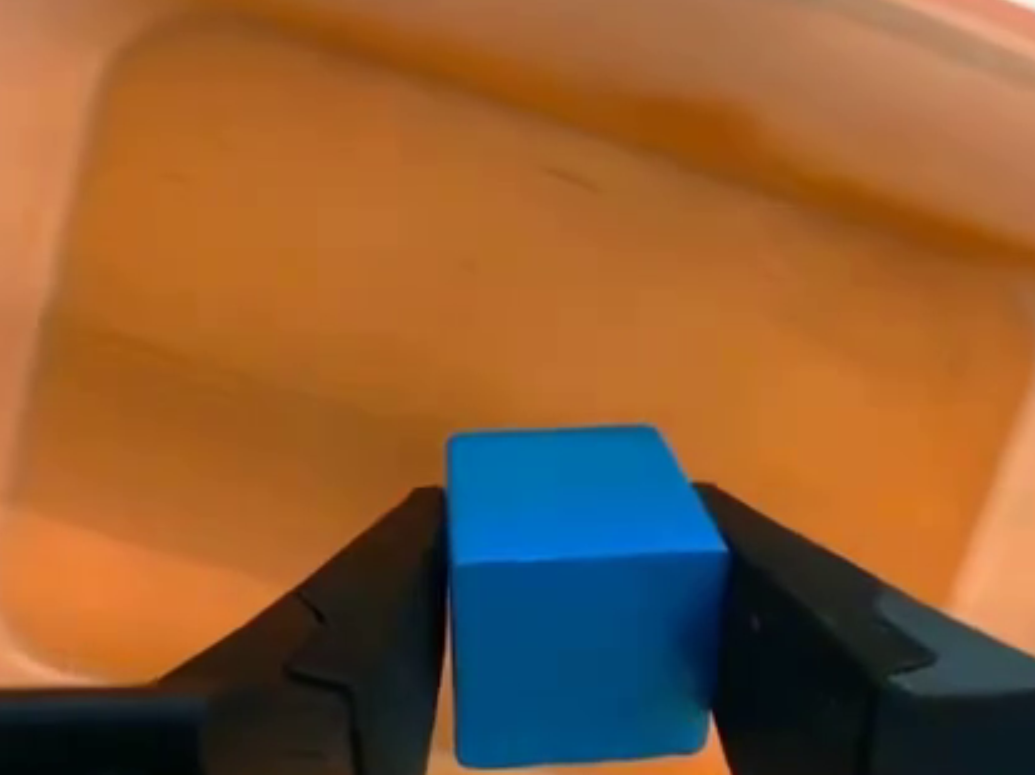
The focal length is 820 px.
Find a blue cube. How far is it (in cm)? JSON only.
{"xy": [578, 583], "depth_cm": 8.4}
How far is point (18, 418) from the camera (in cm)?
13.1
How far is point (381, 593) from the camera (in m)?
0.075
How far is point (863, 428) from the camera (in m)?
0.146
